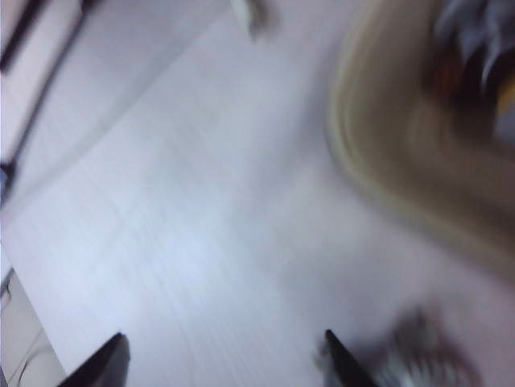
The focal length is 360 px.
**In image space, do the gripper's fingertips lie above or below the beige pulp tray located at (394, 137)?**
below

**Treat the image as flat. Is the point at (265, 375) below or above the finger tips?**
below

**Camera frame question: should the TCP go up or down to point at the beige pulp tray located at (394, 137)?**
up

